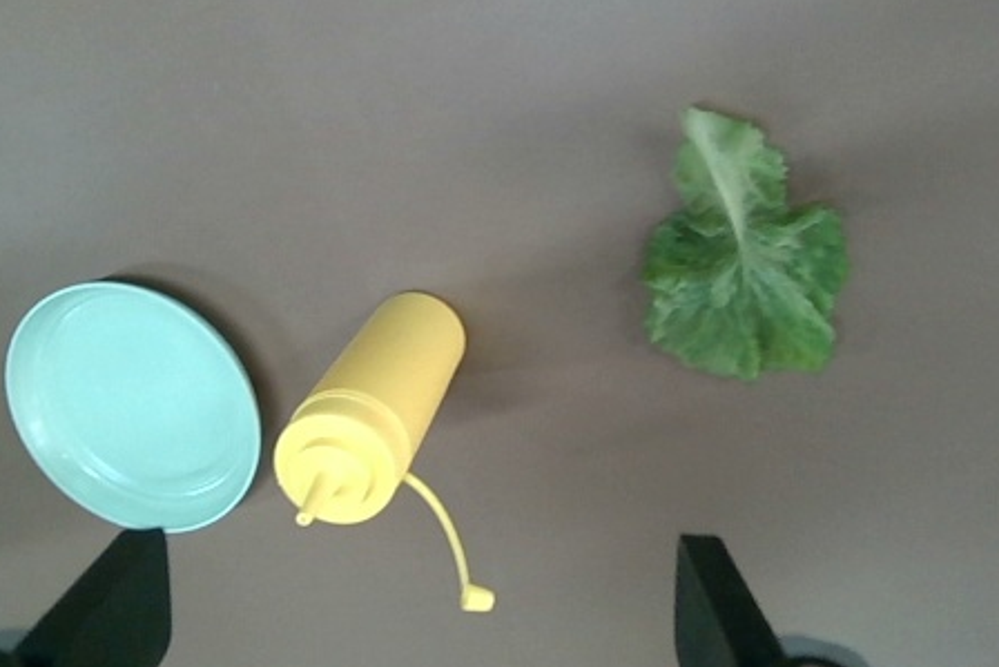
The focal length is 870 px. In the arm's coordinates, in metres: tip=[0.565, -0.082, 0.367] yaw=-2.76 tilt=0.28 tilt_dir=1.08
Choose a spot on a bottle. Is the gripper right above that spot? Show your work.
Bottle: at (346, 447)
Where the gripper would land: (597, 164)
Error right in the picture ≈ -0.101 m
Error up in the picture ≈ -0.106 m
Picture right, in the arm's axes = (cos(yaw), sin(yaw)) = (cos(-2.76), sin(-2.76)) = (-0.928, -0.372)
Picture up, in the arm's axes = (-sin(yaw), cos(yaw)) = (0.372, -0.928)
Move = error right × picture right + error up × picture up = -0.101 × (-0.928, -0.372) + (-0.106) × (0.372, -0.928) = (0.054, 0.136) m
New position = tip + move = (0.565, -0.082) + (0.054, 0.136) = (0.619, 0.054) m
Distance to move = √(0.054² + 0.136²) = 0.146 m
Lined up (within 0.02 m)? 0.146 ≥ 0.02, so no
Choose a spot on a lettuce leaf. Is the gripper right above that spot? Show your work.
Lettuce leaf: at (743, 271)
Where the gripper would land: (597, 164)
Error right in the picture ≈ 0.086 m
Error up in the picture ≈ -0.056 m
Picture right, in the arm's axes = (cos(yaw), sin(yaw)) = (cos(-2.76), sin(-2.76)) = (-0.928, -0.372)
Picture up, in the arm's axes = (-sin(yaw), cos(yaw)) = (0.372, -0.928)
Move = error right × picture right + error up × picture up = 0.086 × (-0.928, -0.372) + (-0.056) × (0.372, -0.928) = (-0.101, 0.020) m
New position = tip + move = (0.565, -0.082) + (-0.101, 0.020) = (0.464, -0.062) m
Distance to move = √((-0.101)² + 0.020²) = 0.103 m
Lined up (within 0.02 m)? 0.103 ≥ 0.02, so no
